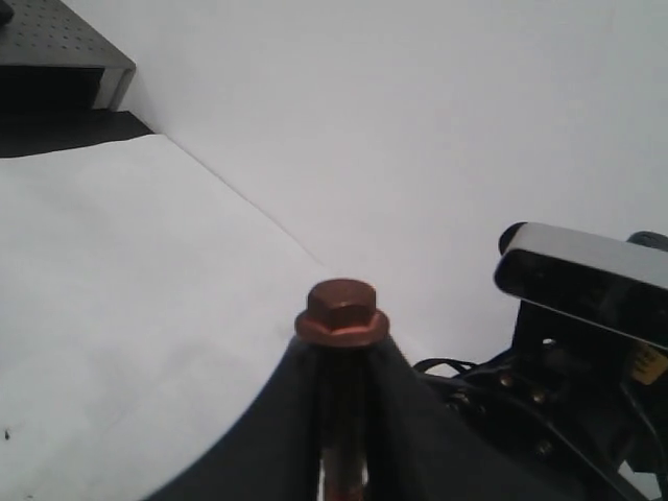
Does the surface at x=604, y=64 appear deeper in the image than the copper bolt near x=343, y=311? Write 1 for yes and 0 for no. 1
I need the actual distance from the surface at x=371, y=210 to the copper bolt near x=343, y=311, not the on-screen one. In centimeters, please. Straight line: 60.6 cm.
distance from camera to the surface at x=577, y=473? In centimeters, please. I'd say 17.8 cm.
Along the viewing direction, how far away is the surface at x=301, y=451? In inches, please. Maybe 2.9 in.
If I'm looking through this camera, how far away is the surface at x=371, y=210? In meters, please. Around 0.704 m.
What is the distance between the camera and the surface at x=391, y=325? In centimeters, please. That's 73.9 cm.
